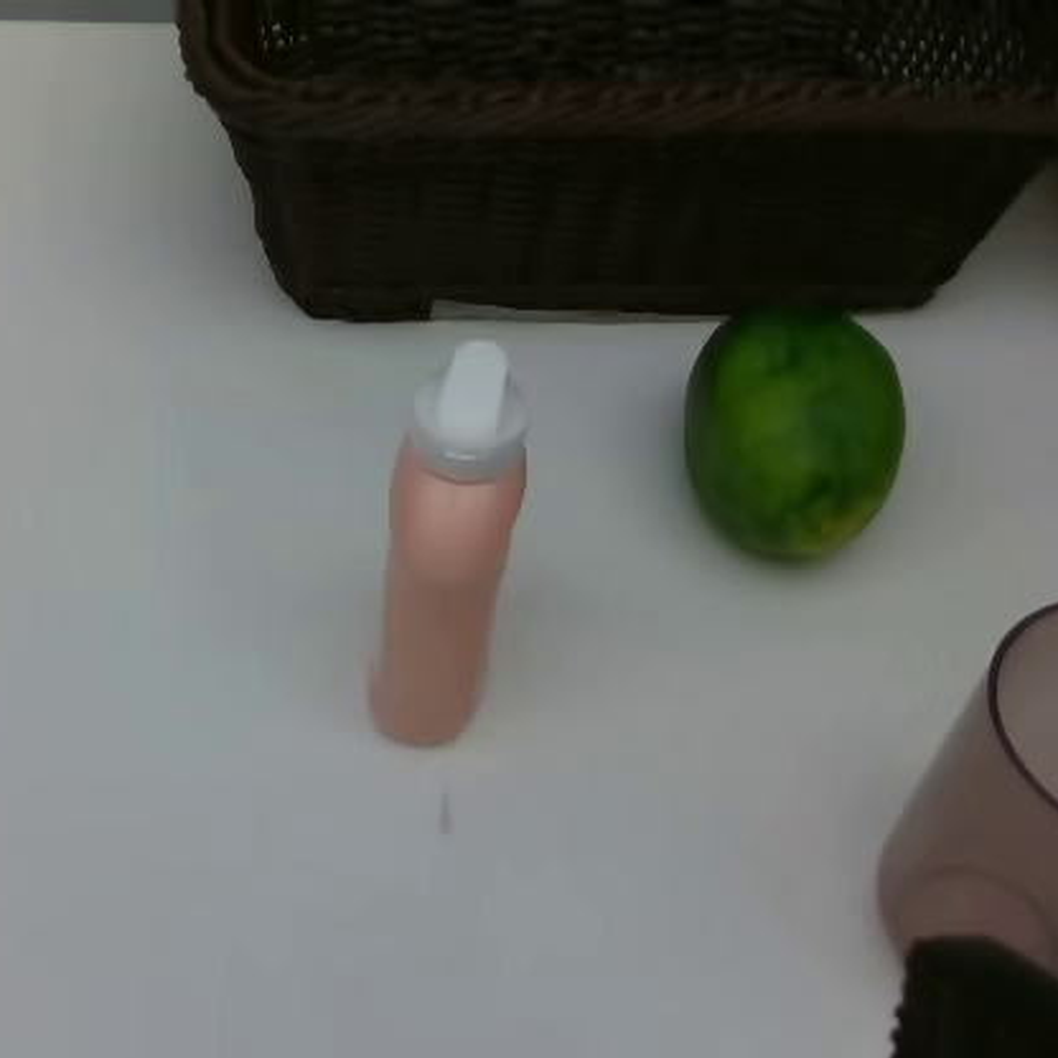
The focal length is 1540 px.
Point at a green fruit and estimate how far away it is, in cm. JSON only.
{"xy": [794, 408], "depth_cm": 44.4}
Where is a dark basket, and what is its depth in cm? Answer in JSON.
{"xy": [527, 153], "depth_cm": 46.9}
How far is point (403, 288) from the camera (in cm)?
52.2
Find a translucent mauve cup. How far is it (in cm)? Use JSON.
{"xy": [1021, 840], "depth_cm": 33.0}
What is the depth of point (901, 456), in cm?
46.4
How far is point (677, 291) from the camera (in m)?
0.529
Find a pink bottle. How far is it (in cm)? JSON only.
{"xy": [461, 464], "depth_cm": 35.0}
